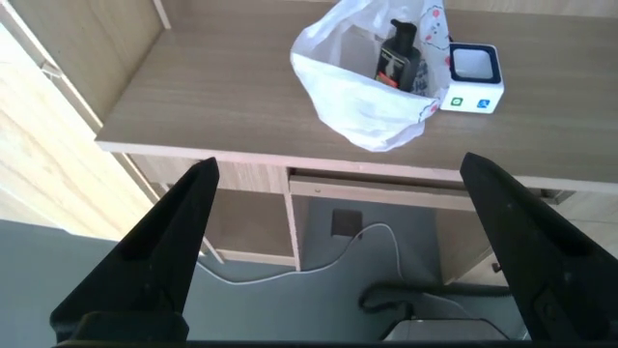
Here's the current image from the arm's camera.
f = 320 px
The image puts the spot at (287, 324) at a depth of 40 inches.
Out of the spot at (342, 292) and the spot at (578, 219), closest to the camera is the spot at (578, 219).
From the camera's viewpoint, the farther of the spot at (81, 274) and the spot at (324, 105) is the spot at (81, 274).
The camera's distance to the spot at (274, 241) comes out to 42 inches.
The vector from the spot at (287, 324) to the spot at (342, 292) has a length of 8 inches.
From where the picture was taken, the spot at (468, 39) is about 27 inches away.
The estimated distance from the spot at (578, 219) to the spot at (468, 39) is 17 inches.
